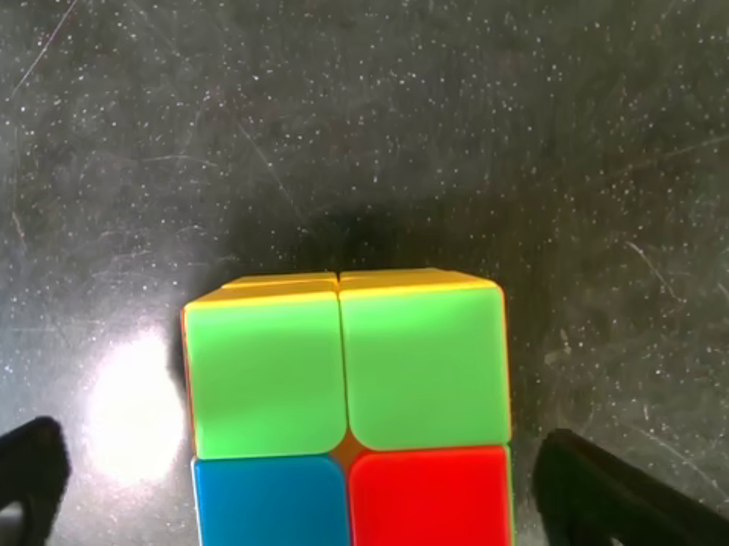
- How far should you strafe to line up with the glossy plastic puzzle cube at 346,404? Tell me briefly.
- 0.3 inches to the right.
- From the wrist camera's point of view, how high or low is the glossy plastic puzzle cube at 346,404 relative to the gripper's aim? Tell me briefly.
- It's 0.8 inches up.
